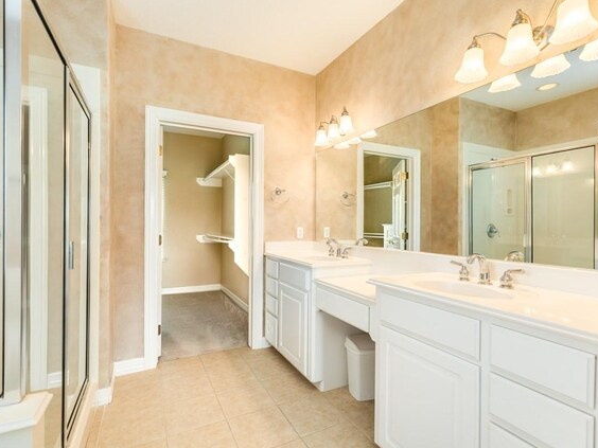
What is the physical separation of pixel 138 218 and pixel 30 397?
1.60m

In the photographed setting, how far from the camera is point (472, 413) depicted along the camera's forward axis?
3.35 feet

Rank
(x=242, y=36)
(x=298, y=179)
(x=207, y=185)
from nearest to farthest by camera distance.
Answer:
(x=242, y=36), (x=298, y=179), (x=207, y=185)

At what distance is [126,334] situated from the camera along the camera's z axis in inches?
90.2

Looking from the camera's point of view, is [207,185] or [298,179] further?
[207,185]

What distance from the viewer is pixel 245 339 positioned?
114 inches

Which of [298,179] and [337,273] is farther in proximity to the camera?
[298,179]

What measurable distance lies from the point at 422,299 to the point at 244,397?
142 cm

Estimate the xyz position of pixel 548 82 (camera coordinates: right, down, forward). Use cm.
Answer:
(111, -63, 135)

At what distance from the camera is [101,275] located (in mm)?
1892

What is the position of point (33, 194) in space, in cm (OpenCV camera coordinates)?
(-93, -10, 105)

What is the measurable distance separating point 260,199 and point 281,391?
1.56 m

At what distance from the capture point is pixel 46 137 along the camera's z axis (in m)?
1.31

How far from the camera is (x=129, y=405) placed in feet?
6.20

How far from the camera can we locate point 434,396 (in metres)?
1.15

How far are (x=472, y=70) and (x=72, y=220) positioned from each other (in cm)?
227

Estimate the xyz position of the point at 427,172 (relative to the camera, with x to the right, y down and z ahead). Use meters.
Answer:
(0.80, -0.32, 1.89)

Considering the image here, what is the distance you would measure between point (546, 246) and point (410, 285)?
0.64 metres

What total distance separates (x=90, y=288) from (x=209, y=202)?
3.23m

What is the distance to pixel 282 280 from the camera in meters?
2.41

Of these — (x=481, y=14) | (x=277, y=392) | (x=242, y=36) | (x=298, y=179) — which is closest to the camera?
(x=481, y=14)

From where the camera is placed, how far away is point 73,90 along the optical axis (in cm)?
161

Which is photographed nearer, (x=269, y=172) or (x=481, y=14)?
(x=481, y=14)
